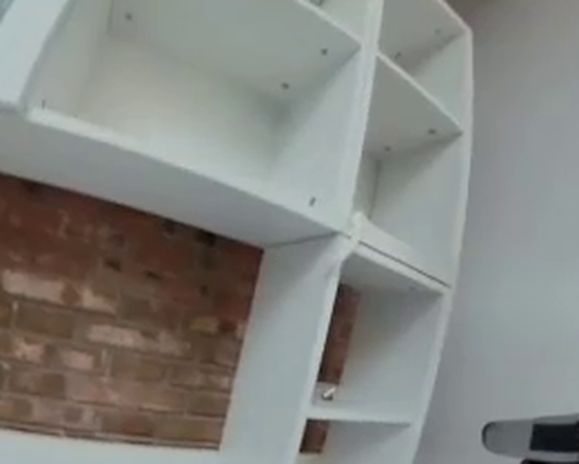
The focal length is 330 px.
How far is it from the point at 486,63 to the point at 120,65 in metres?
1.187

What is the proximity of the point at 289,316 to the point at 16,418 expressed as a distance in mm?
556

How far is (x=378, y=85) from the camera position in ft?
2.102

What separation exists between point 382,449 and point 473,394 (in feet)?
1.243

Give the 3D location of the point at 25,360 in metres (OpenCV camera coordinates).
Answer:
(-0.488, 0.211, 0.476)

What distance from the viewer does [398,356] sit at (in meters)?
0.632

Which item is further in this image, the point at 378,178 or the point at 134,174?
the point at 378,178

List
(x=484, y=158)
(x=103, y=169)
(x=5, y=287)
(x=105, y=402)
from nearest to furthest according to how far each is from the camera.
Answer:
(x=103, y=169), (x=5, y=287), (x=105, y=402), (x=484, y=158)

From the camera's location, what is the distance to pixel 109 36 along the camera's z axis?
1.881ft

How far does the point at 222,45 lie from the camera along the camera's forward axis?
61.2 cm

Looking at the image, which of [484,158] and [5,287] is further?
[484,158]

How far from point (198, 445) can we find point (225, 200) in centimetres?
53.6

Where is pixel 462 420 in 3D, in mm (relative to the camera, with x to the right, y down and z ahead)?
(486, 479, 764)

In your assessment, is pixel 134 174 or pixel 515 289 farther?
pixel 515 289

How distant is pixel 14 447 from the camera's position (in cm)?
37.3

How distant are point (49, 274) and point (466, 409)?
1041 mm

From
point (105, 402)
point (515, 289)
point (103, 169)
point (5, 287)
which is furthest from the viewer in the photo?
point (515, 289)

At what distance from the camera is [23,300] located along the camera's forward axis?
19.54 inches

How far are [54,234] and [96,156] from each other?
27.8 cm

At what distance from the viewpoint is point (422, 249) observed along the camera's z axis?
0.687m

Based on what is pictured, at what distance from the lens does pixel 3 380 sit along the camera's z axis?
0.446 meters

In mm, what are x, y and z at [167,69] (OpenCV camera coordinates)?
(-227, -326, 634)

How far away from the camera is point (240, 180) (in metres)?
0.411
